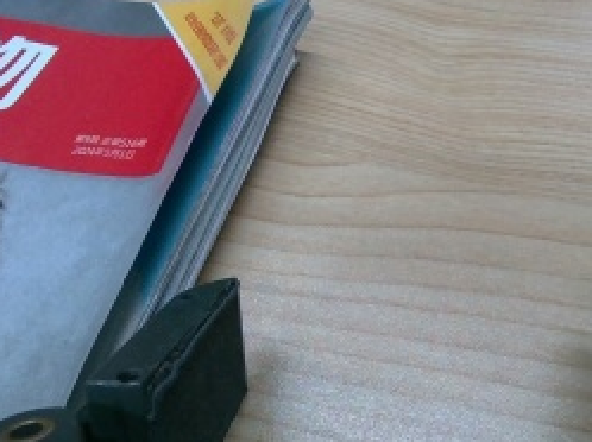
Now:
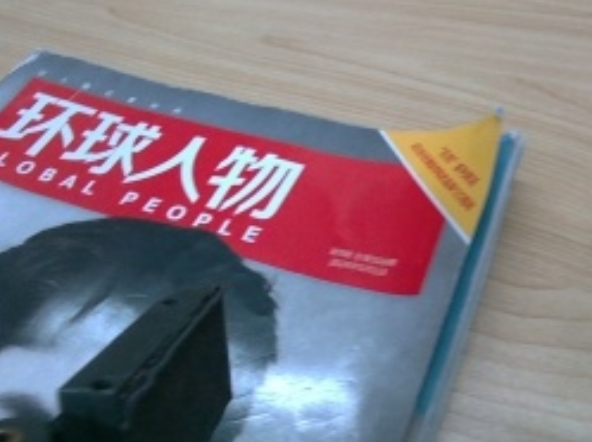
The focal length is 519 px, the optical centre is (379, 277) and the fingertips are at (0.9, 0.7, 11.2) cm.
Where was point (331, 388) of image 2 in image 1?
[53, 289]
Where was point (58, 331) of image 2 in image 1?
out of view
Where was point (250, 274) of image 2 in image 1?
out of view
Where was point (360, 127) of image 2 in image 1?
[129, 1]
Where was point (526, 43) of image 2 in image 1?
out of view
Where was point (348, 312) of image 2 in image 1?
[85, 203]
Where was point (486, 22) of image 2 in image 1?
out of view
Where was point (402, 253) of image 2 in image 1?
[154, 131]
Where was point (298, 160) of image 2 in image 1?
[50, 41]
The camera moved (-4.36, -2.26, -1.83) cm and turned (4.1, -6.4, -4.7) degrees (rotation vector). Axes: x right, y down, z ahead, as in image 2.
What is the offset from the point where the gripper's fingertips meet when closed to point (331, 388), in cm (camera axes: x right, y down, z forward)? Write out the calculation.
Match in image 1: (53, 289)
Lens distortion: small
Corrected for the turn = (53, 289) rotated by (-4.1, 6.4, 4.7) degrees = (127, 301)
Shift in x = 127 - 331 = -204 px
Pixels from centre = 127 - 379 = -252 px
Depth = (focal length * move right - pixels from centre * move ahead) / shift = (519 * (-4.36) - (-252) * (-1.83)) / (-204) = (-2262.84 - 461.16) / (-204) = -2724 / (-204) = 13.4 cm
Right of the camera = (x - centre x) * depth / focal length = (331 - 379) * 13.4 / 519 = -1.2 cm
Down from the camera = (y - centre y) * depth / focal length = (388 - 277) * 13.4 / 519 = 2.9 cm
Offset = (right, down, depth) - fingertips = (-1.2, 2.9, 13.4) - (0.9, 0.7, 11.2) = (-2.1, 2.2, 2.2) cm
If I closed now, would that point be between the fingertips? no
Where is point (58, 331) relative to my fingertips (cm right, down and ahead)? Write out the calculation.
Match in image 1: out of view, so can't triangulate
Depth ~ 14.6 cm
Right of the camera = (x - centre x) * depth / focal length = (58 - 379) * 14.6 / 519 = -9.0 cm
Down from the camera = (y - centre y) * depth / focal length = (331 - 277) * 14.6 / 519 = 1.5 cm
Offset = (right, down, depth) - fingertips = (-9.0, 1.5, 14.6) - (0.9, 0.7, 11.2) = (-9.9, 0.8, 3.4) cm
If I closed now, would that point be between the fingertips? no
